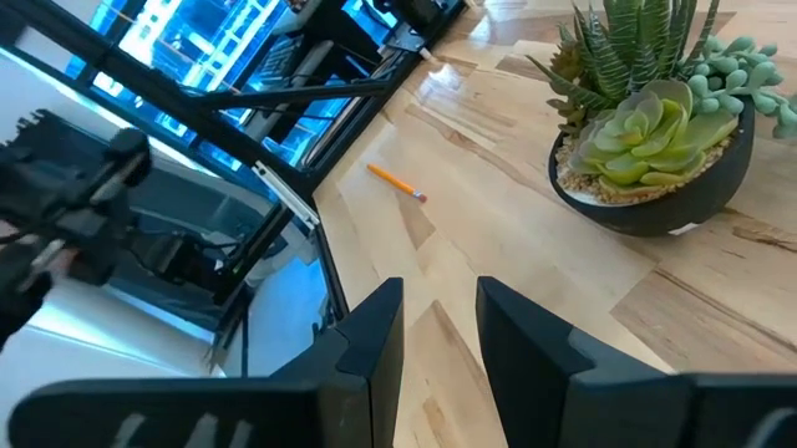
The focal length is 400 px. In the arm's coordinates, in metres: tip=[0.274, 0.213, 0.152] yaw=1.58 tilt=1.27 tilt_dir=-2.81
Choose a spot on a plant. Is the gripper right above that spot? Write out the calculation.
Plant: pixel (643, 143)
Going straight down, the gripper lands at: (678, 430)
Gap right in the image ≈ 0.057 m (measured parallel to the ground, though from here the point appears left of the landing spot)
Gap up in the image ≈ 0.101 m
Image right, in the arm's axes = (cos(yaw), sin(yaw)) = (cos(1.58), sin(1.58)) = (-0.009, 1.000)
Image up, in the arm's axes = (-sin(yaw), cos(yaw)) = (-1.000, -0.009)
Move = gap right × image right + gap up × image up = 0.057 × (-0.009, 1.000) + 0.101 × (-1.000, -0.009) = (-0.102, 0.056) m
Target = tip + move = (0.274, 0.213) + (-0.102, 0.056) = (0.172, 0.269) m
Length of the move = √((-0.102)² + 0.056²) = 0.116 m
Lined up (within 0.02 m)? 0.116 ≥ 0.02, so no
